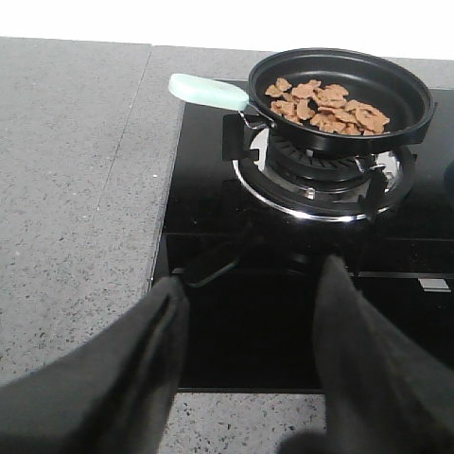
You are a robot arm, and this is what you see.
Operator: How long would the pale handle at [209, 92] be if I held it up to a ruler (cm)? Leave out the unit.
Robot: 6.1
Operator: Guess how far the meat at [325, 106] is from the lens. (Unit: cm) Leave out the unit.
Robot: 42.2
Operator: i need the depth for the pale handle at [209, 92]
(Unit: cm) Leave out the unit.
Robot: 34.3
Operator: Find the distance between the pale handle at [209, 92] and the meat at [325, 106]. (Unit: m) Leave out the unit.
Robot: 0.126
